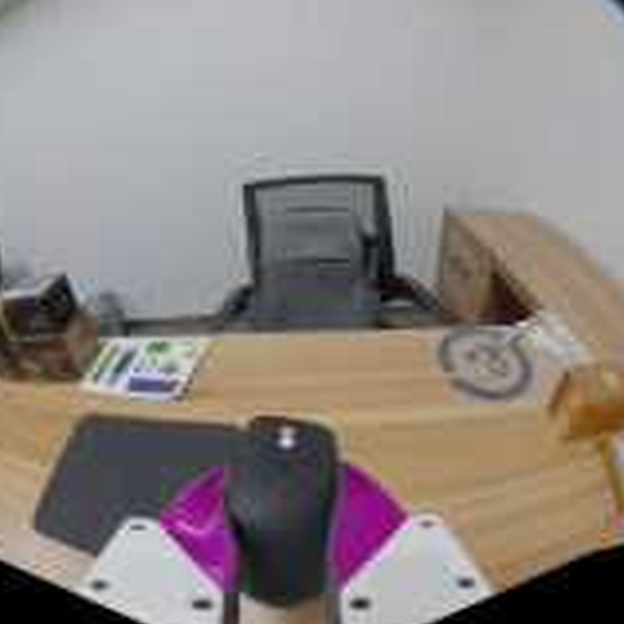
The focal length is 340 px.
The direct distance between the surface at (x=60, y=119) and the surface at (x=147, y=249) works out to 3.1 ft.
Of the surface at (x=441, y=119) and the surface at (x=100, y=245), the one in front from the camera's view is the surface at (x=441, y=119).
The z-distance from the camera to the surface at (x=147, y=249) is 5.5 ft.
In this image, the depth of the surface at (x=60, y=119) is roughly 4.0 ft.
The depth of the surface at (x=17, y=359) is 1.4 ft.
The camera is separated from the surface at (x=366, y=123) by 4.4 ft.
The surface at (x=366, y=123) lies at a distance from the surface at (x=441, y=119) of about 1.2 ft.
